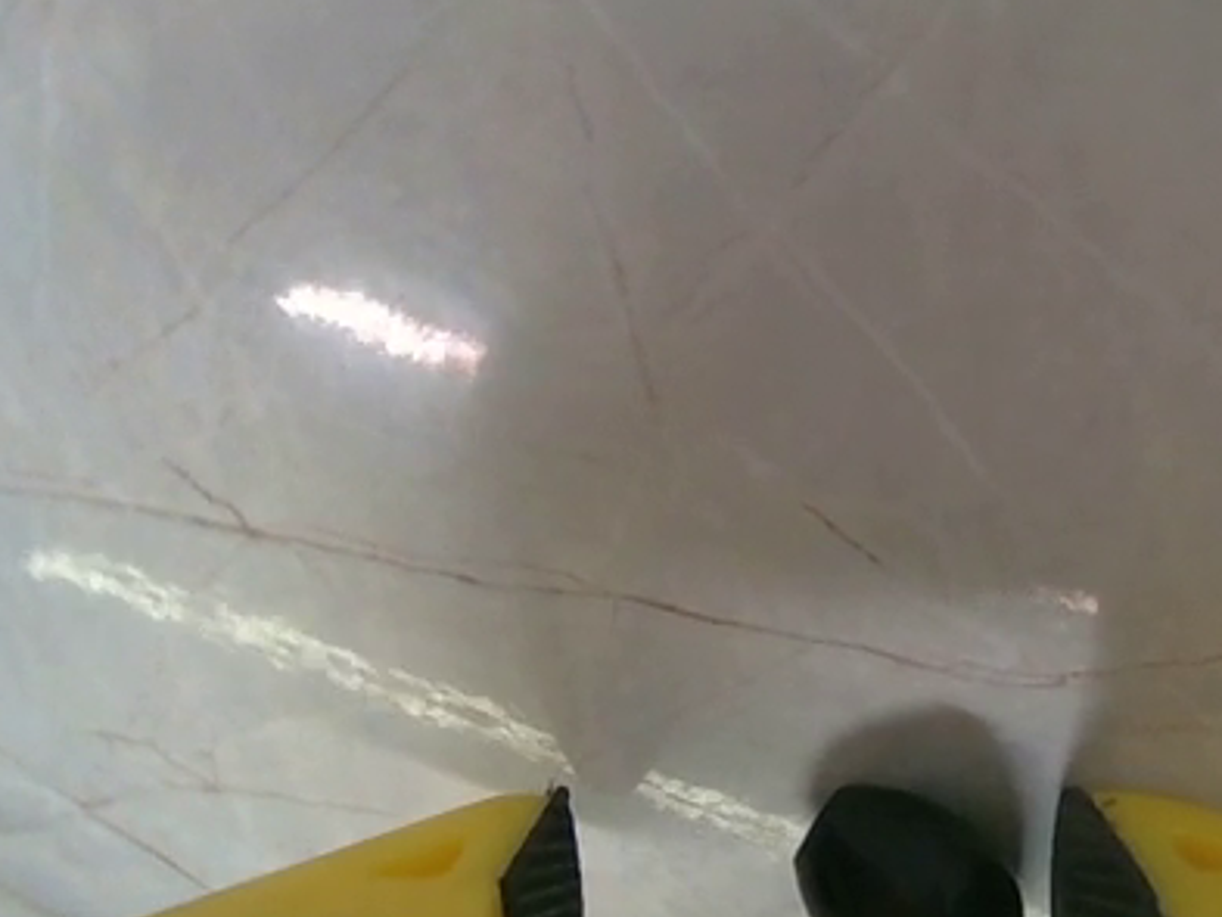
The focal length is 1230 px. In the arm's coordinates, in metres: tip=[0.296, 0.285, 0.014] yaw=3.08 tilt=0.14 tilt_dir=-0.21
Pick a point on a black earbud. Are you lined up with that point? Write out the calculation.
Black earbud: at (918, 912)
Where the gripper would land: (816, 856)
Offset right in the image ≈ 0.008 m
Offset up in the image ≈ 0.002 m
Image right, in the arm's axes = (cos(yaw), sin(yaw)) = (cos(3.08), sin(3.08)) = (-0.998, 0.062)
Image up, in the arm's axes = (-sin(yaw), cos(yaw)) = (-0.062, -0.998)
Move = offset right · image right + offset up · image up = 0.008 · (-0.998, 0.062) + 0.002 · (-0.062, -0.998) = (-0.008, -0.002) m
Target = tip + move = (0.296, 0.285) + (-0.008, -0.002) = (0.288, 0.283) m
Length of the move = √((-0.008)² + (-0.002)²) = 0.008 m
Lined up (within 0.02 m)? 0.008 < 0.02, so yes
